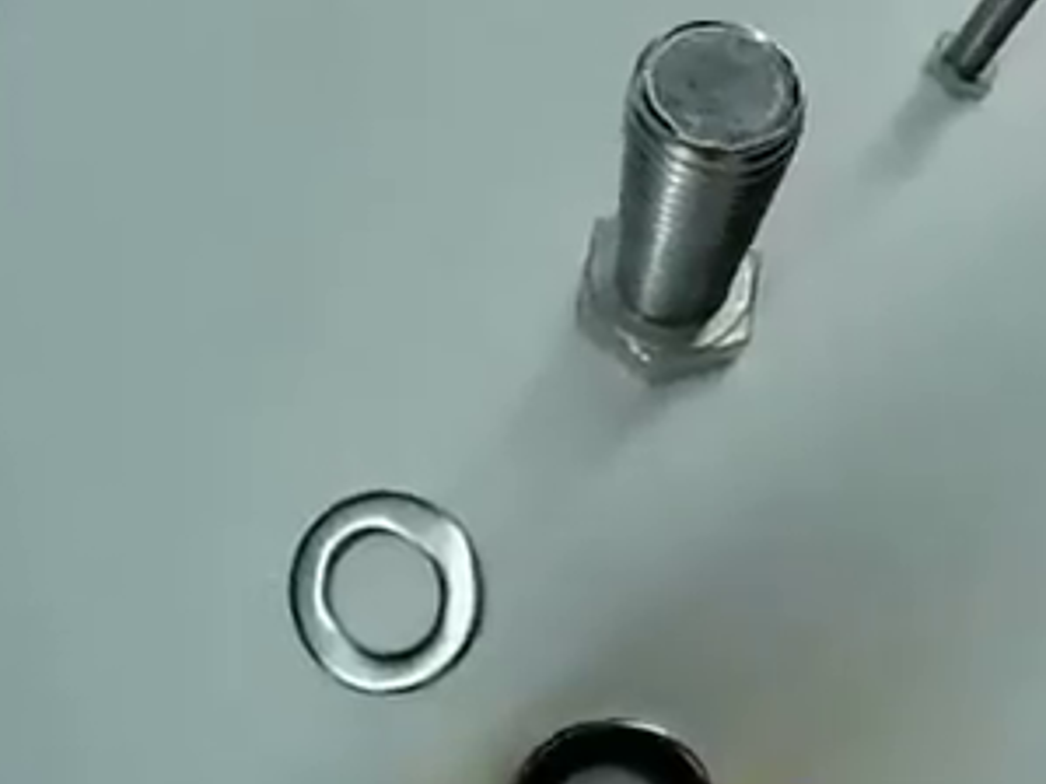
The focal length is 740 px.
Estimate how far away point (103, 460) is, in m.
0.129
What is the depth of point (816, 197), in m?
0.137
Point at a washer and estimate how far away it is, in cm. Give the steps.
Pixel: (407, 519)
Edge pixels: (386, 491), (386, 694)
Span in pixels = 694 − 491 = 203 px
Physical span ≈ 3.7 cm
Distance = focal length × physical span / span in pixels = 740 × 3.7 / 203 = 13.5 cm
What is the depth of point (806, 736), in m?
0.126
